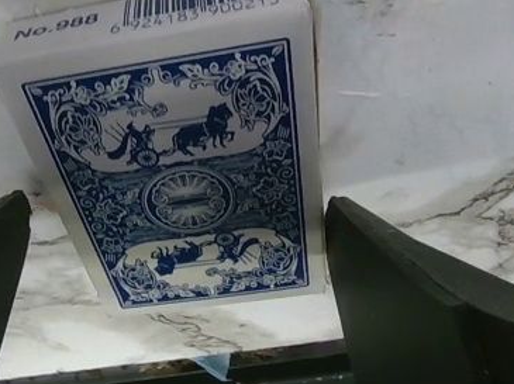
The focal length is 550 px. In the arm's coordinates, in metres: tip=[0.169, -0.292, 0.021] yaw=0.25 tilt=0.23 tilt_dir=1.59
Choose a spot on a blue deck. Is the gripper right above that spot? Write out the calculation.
Blue deck: at (183, 162)
Going straight down, the gripper lands at: (175, 209)
Gap right in the image: about 0.002 m
Gap up in the image: about 0.024 m
Image right, in the arm's axes = (cos(yaw), sin(yaw)) = (cos(0.25), sin(0.25)) = (0.969, 0.247)
Image up, in the arm's axes = (-sin(yaw), cos(yaw)) = (-0.247, 0.969)
Move = gap right * image right + gap up * image up = 0.002 * (0.969, 0.247) + 0.024 * (-0.247, 0.969) = (-0.004, 0.024) m
Target = tip + move = (0.169, -0.292) + (-0.004, 0.024) = (0.165, -0.268) m
Length of the move = sqrt((-0.004)^2 + 0.024^2) = 0.024 m
Lined up (within 0.02 m)? 0.024 >= 0.02, so no
